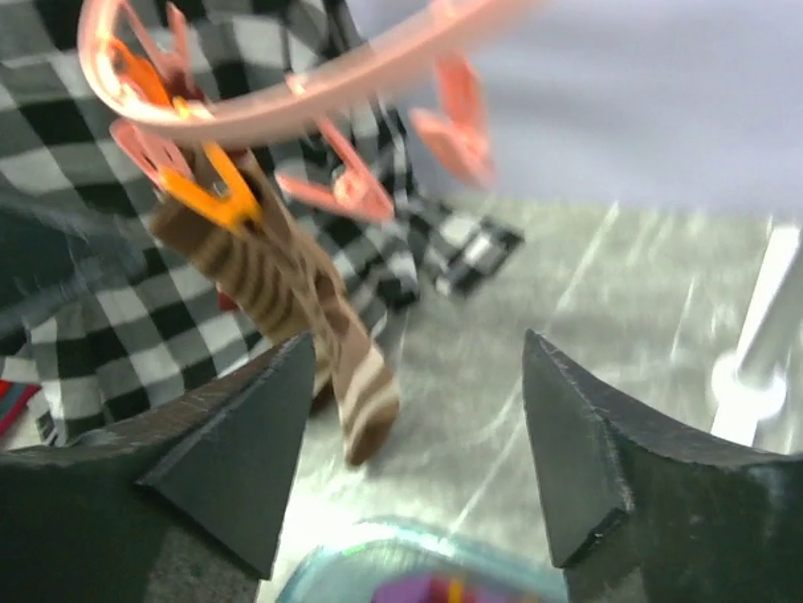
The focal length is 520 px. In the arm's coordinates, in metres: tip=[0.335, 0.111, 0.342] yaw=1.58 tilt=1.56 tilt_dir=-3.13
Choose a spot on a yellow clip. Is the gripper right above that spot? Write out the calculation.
Yellow clip: at (228, 211)
Where the gripper would land: (510, 551)
Error right in the picture ~ -0.107 m
Error up in the picture ~ 0.110 m
Picture right, in the arm's axes = (cos(yaw), sin(yaw)) = (cos(1.58), sin(1.58)) = (-0.009, 1.000)
Picture up, in the arm's axes = (-sin(yaw), cos(yaw)) = (-1.000, -0.009)
Move = error right * picture right + error up * picture up = -0.107 * (-0.009, 1.000) + 0.110 * (-1.000, -0.009) = (-0.109, -0.108) m
New position = tip + move = (0.335, 0.111) + (-0.109, -0.108) = (0.226, 0.003) m
Length of the move = sqrt((-0.109)**2 + (-0.108)**2) = 0.153 m
Lined up (within 0.02 m)? 0.153 >= 0.02, so no
